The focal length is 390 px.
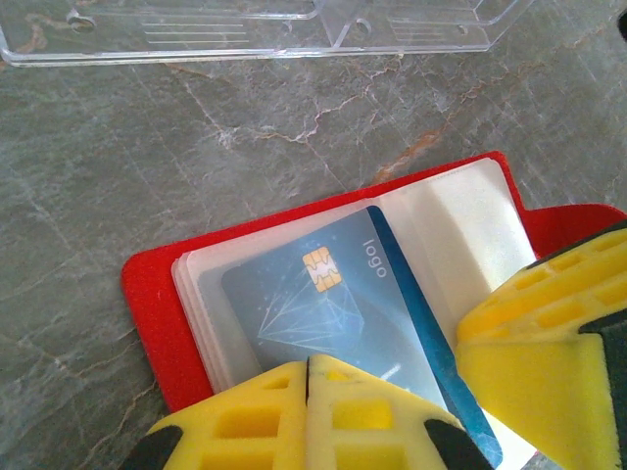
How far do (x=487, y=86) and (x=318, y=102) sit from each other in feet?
0.326

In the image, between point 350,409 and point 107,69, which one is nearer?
point 350,409

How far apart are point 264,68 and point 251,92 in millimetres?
11

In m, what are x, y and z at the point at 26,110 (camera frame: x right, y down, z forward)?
(-0.068, -0.030, 0.092)

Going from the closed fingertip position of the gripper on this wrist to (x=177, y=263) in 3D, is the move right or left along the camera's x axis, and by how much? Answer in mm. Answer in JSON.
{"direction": "left", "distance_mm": 33}

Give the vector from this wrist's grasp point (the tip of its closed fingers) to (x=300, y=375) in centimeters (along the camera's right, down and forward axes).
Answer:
(-0.3, -0.6, -1.3)

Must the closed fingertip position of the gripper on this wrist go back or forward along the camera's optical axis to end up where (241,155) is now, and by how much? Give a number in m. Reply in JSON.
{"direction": "forward", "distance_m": 0.021}

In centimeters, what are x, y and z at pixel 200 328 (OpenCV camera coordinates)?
(-2.6, 2.2, 9.0)

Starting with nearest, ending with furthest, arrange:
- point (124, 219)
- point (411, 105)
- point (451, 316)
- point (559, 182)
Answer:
point (124, 219)
point (451, 316)
point (411, 105)
point (559, 182)

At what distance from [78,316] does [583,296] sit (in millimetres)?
118

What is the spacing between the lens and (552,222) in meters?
0.157

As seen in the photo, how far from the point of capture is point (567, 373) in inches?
3.10

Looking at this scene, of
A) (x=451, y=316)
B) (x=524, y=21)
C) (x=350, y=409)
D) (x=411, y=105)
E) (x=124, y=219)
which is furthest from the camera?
(x=524, y=21)

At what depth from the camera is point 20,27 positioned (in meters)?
0.095

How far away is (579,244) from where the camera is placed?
121 mm

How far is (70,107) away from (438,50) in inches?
5.88

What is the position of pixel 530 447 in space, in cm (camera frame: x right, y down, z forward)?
(6.9, 6.6, 11.9)

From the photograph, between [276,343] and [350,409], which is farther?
[276,343]

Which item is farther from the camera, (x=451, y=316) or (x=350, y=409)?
(x=451, y=316)

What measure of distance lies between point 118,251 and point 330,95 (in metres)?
0.088

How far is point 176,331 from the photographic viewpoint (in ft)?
0.294

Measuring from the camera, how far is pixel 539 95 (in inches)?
8.01

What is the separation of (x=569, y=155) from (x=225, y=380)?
20.8cm

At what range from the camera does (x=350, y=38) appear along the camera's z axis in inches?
5.80

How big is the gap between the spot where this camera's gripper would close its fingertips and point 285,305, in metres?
0.019

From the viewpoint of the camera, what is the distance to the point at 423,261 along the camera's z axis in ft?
0.401

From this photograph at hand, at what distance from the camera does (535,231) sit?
15.9 cm
